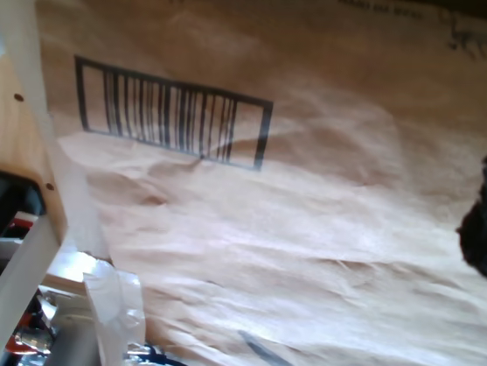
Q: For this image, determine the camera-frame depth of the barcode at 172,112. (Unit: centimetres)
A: 20.1
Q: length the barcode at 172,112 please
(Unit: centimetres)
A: 7.7
